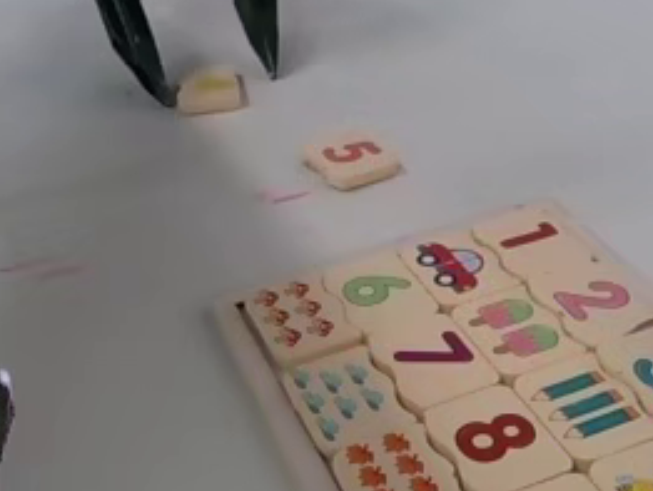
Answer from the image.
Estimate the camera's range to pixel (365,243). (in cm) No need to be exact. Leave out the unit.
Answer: 34
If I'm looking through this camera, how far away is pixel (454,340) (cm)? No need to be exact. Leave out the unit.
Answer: 29
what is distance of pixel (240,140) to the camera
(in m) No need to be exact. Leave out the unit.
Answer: 0.41
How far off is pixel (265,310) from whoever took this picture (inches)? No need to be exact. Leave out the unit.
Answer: 12
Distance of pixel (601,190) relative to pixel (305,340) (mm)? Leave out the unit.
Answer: 130
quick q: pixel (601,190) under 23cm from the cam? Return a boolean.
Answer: False
